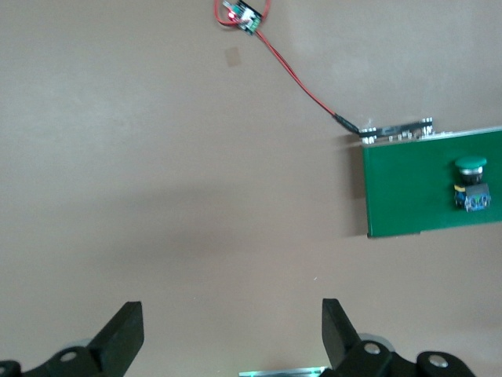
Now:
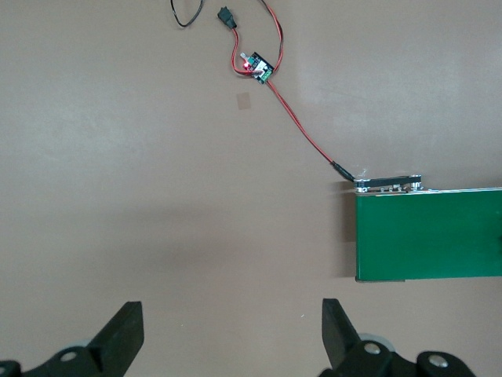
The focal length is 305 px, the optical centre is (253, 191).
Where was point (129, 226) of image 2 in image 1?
[128, 203]
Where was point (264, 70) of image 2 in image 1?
[252, 18]
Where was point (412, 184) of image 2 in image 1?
[423, 130]
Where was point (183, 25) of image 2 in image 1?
out of view
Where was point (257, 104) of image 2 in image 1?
[248, 59]
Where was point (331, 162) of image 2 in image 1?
[333, 114]
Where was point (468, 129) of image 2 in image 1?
[484, 62]
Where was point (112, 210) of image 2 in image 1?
[108, 188]
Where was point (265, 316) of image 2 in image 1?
[277, 282]
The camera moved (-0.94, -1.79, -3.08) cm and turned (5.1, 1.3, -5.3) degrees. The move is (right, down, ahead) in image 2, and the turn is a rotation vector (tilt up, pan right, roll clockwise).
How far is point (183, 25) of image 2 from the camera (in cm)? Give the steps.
Same point in image 1: out of view, so can't triangulate
Depth by eye ≈ 55.2 cm
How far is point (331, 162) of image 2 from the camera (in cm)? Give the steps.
Same point in image 1: (333, 114)
Lens distortion: small
Without the rotation = (333, 114) rotated by (-5.1, -1.3, 5.3) degrees = (330, 150)
Disparity in y = 150 - 162 = -12 px
Pixels from centre = 150 - 191 = -41 px
Depth = (focal length · move down - pixels from centre · move ahead) / disparity = (305 · (-1.79) - (-41) · (-3.08)) / (-12) = (-545.95 - 126.28) / (-12) = -672.23 / (-12) = 56.0 cm
